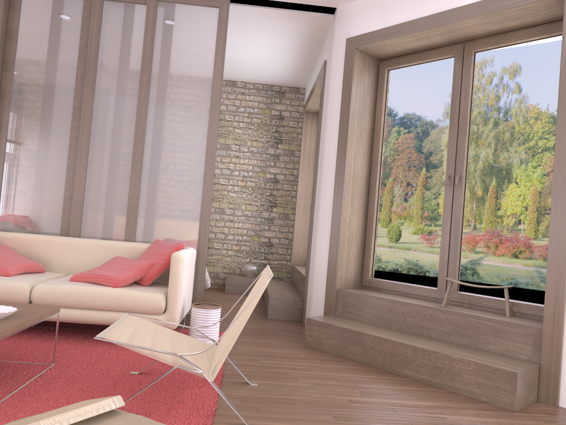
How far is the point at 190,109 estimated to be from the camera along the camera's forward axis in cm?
480

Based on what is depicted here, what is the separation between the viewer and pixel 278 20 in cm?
532

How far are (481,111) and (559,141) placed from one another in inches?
36.4

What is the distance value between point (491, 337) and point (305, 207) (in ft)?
13.2

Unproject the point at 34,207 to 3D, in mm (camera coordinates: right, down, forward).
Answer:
(-2414, -46, 4763)

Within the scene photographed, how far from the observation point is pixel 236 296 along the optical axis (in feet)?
22.6

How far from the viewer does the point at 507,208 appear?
3900mm

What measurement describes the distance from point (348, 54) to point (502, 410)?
3293 mm

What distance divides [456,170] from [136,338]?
9.73 feet

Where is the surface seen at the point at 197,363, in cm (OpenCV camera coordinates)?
(-45, 79, 258)

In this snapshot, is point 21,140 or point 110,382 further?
point 21,140

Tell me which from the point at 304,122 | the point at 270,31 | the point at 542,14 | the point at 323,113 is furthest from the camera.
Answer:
the point at 304,122

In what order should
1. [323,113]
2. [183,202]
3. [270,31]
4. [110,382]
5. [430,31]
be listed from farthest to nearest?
[270,31] → [323,113] → [183,202] → [430,31] → [110,382]

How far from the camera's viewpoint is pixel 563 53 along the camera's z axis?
3.33m

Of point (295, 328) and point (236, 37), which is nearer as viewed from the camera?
point (295, 328)

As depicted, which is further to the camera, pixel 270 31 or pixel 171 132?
pixel 270 31

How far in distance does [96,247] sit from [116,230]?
0.36 m

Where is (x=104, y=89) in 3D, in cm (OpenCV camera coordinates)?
(-175, -120, 480)

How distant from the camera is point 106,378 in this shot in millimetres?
2930

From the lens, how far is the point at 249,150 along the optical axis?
766 cm

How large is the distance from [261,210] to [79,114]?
341 cm

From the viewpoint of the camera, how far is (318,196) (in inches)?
200

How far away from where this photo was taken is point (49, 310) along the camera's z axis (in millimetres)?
2938
